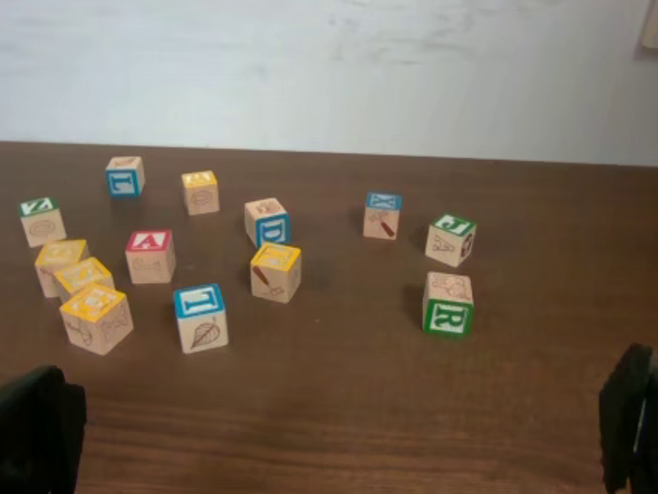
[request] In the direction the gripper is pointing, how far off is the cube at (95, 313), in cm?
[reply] 19.1cm.
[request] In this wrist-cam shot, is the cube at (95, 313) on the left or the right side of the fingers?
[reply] Left.
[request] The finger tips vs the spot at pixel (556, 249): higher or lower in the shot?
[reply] Lower.
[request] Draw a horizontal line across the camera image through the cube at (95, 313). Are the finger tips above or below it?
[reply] Below.
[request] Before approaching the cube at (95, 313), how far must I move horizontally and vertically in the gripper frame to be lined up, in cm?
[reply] Left by 14.2cm, down by 11.9cm.
